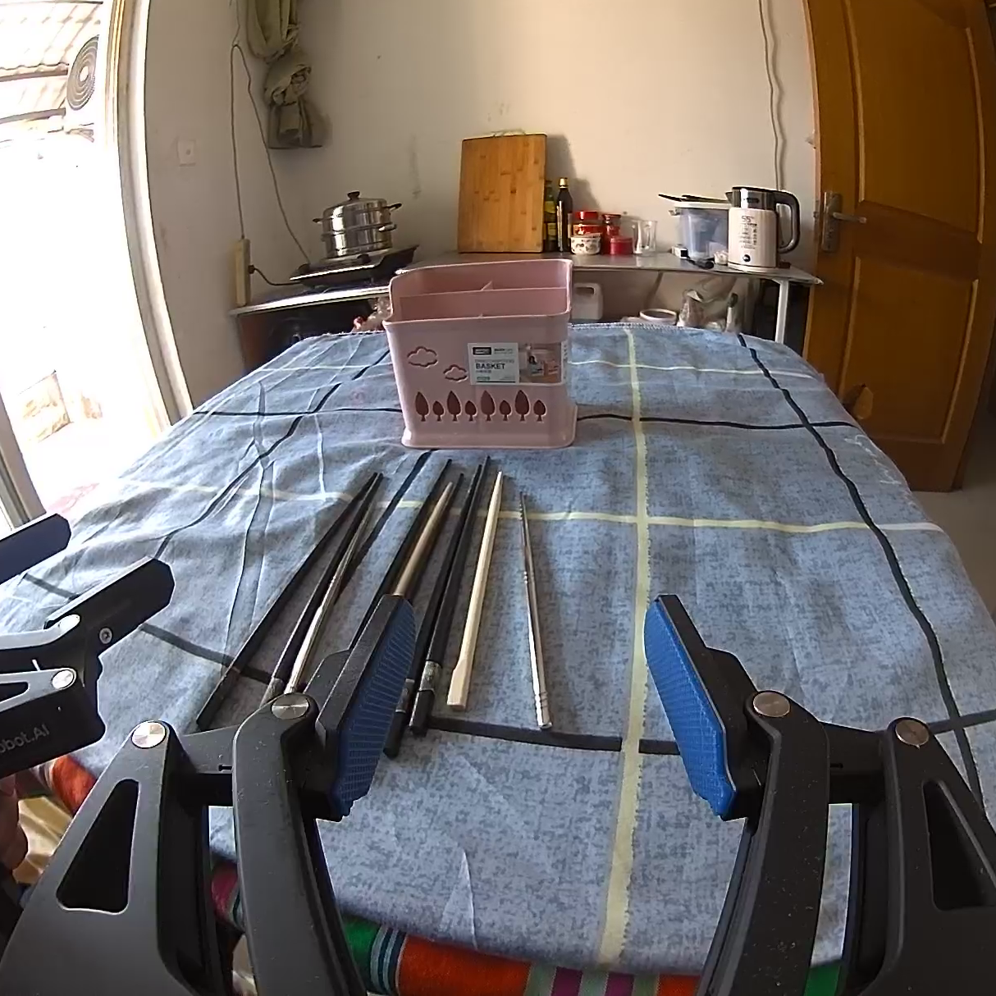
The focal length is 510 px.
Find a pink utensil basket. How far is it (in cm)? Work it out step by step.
Location: (477, 335)
Edges: (391, 357), (567, 352)
Span in the image = sqrt((567 - 391)**2 + (357 - 352)**2) = 176 px
Actual span ~ 14.0 cm
Distance from the camera = focal length * actual span / span in the image = 510 * 14.0 / 176 = 40.6 cm
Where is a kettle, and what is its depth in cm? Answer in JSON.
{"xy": [755, 208], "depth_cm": 109.5}
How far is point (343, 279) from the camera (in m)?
1.407
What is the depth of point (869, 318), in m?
1.243
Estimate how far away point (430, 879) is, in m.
0.136
